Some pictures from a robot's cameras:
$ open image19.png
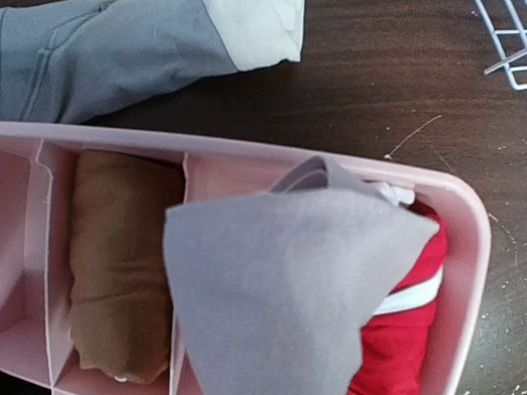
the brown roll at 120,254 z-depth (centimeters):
11.8
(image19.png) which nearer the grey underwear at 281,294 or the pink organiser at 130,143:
grey underwear
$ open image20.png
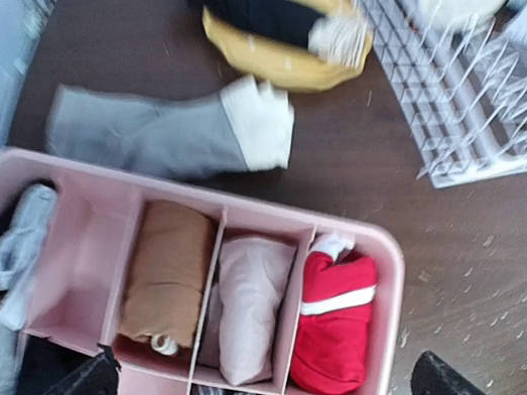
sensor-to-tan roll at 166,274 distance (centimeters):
20.4
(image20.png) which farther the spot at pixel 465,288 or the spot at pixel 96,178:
spot at pixel 465,288
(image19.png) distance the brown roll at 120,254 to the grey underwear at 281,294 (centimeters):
7.6
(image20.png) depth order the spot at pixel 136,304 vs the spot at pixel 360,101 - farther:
spot at pixel 360,101
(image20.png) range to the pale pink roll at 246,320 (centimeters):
21.4
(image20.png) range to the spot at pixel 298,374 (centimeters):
20.7
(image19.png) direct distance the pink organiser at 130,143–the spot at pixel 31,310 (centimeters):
15.9
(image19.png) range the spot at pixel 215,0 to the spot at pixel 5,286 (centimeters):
20.8
